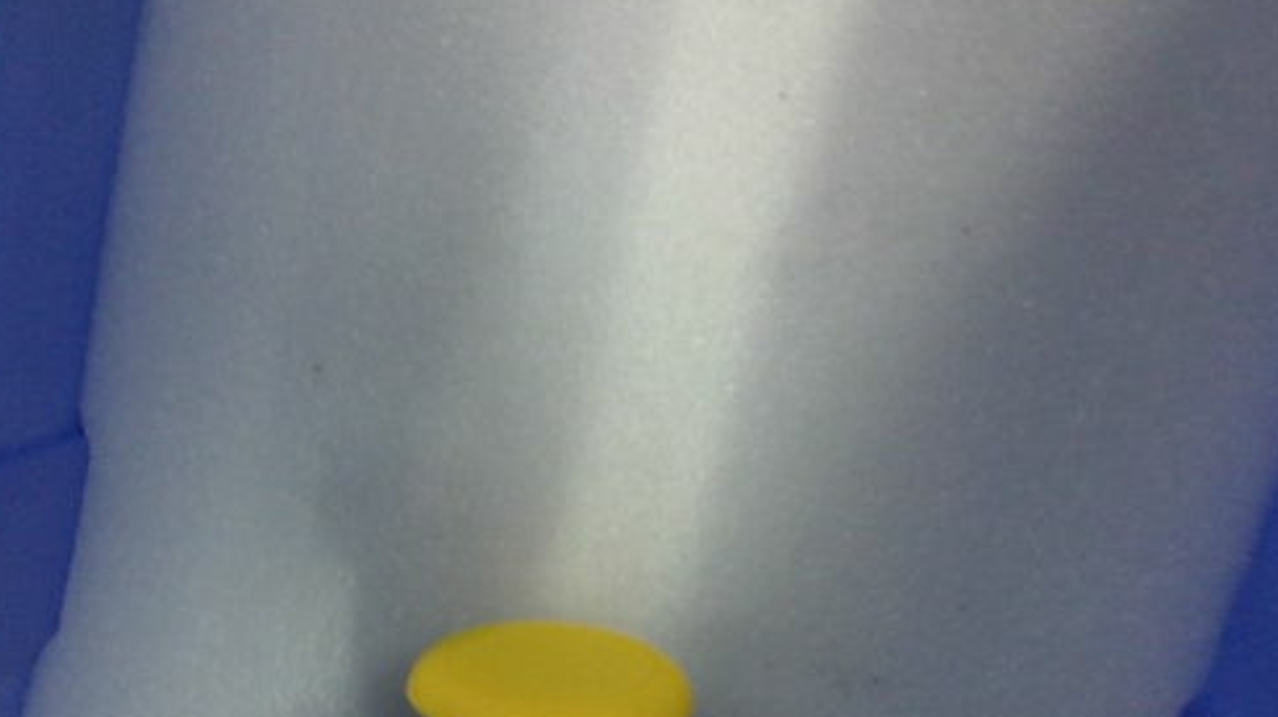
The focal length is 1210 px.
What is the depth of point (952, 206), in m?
0.17
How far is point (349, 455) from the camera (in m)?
0.18
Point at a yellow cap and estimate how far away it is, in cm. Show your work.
Pixel: (551, 697)
Edge pixels: (411, 700), (692, 700)
Size in the image = 692 − 411 = 281 px
True size ≈ 4.1 cm
Depth = focal length × true size / size in the image = 1210 × 4.1 / 281 = 17.7 cm
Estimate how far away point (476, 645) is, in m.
0.18
